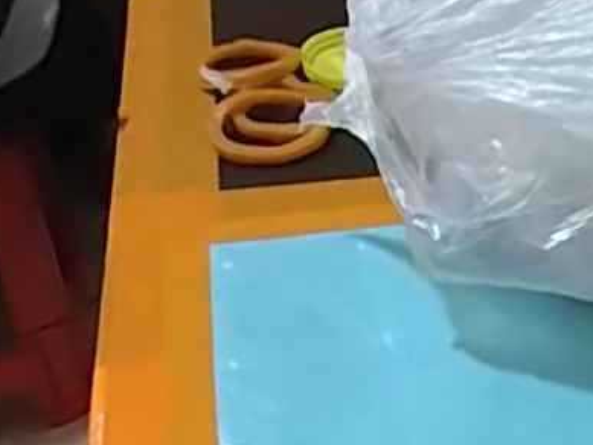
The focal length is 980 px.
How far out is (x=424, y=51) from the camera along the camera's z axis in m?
0.38

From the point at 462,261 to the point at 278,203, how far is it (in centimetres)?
14.2

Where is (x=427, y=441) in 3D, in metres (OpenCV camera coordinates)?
(0.049, 0.081, 0.369)

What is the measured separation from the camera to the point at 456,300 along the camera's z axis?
417 millimetres

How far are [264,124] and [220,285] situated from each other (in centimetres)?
12.7

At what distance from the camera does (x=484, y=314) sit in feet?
1.35

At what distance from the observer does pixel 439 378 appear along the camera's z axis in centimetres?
39.6

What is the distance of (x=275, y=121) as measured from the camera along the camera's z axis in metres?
0.54

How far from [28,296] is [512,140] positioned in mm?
1056

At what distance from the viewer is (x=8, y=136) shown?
111.1 cm

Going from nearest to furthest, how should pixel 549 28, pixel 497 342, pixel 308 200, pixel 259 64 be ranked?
pixel 549 28 < pixel 497 342 < pixel 308 200 < pixel 259 64

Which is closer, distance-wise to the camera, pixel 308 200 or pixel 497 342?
pixel 497 342

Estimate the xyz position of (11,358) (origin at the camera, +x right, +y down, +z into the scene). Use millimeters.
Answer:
(-343, 163, 1276)

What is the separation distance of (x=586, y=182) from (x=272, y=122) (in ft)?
0.72

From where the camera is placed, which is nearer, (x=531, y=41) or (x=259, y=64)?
(x=531, y=41)

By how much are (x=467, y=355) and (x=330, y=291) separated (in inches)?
2.76

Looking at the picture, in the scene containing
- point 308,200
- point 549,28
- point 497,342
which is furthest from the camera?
point 308,200

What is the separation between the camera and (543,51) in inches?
14.08

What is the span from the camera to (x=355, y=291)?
43.8cm

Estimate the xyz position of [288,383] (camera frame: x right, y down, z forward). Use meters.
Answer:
(-0.002, 0.063, 0.401)

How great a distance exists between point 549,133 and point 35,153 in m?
0.89

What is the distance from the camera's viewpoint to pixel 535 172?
14.30 inches
